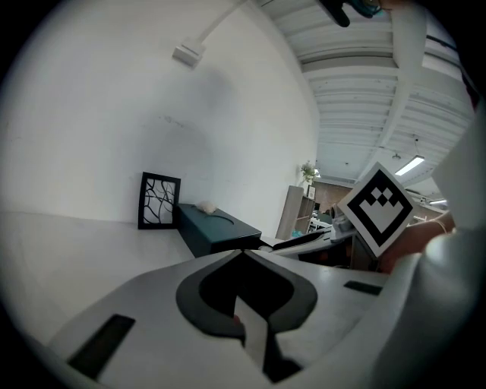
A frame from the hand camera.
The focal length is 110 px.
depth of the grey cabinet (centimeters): 87.9
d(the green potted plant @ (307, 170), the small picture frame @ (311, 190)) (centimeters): 66.9
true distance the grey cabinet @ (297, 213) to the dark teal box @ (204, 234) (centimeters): 85.9
